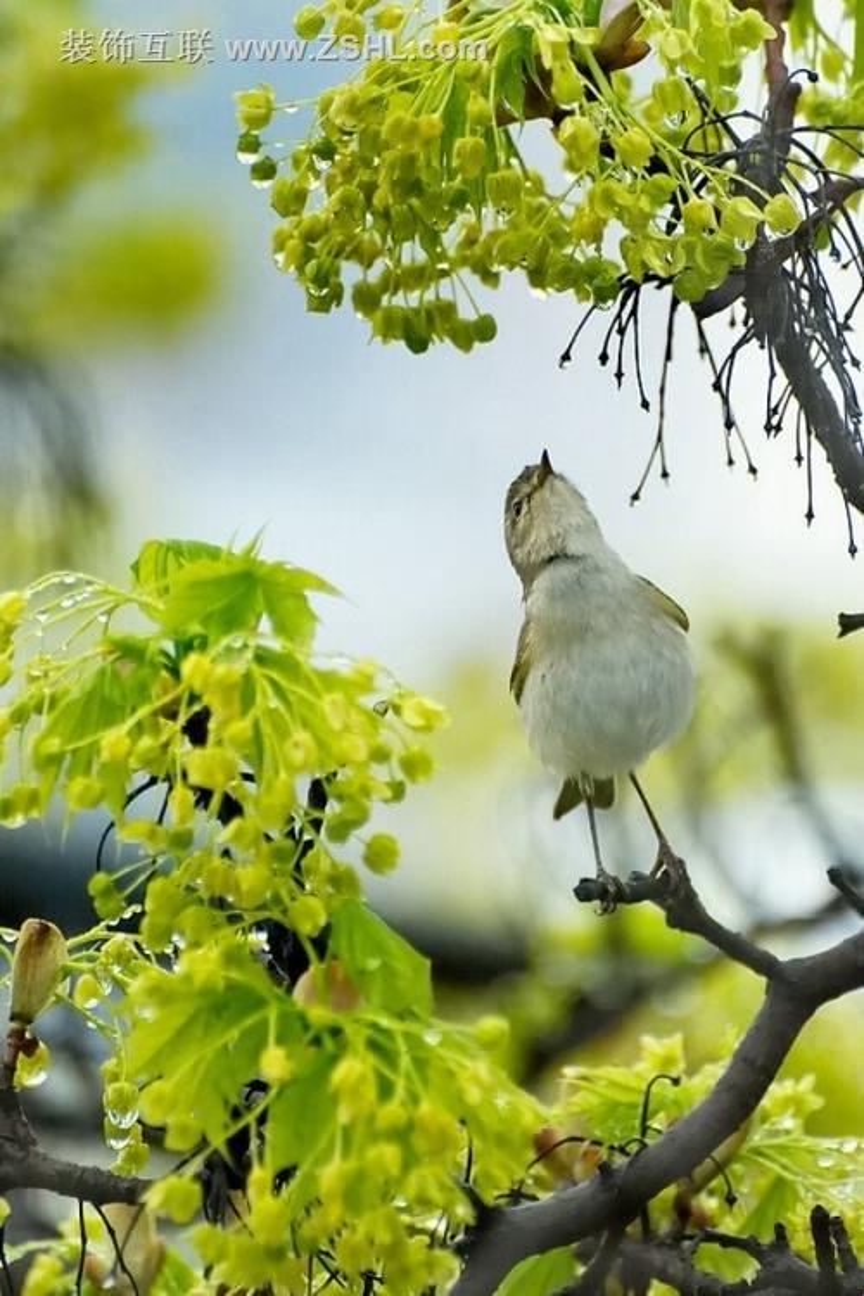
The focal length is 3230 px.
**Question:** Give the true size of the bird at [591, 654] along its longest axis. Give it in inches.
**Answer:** about 4.1 in

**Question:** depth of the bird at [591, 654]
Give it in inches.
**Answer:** about 29.0 in

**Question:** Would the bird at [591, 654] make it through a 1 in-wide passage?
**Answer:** no

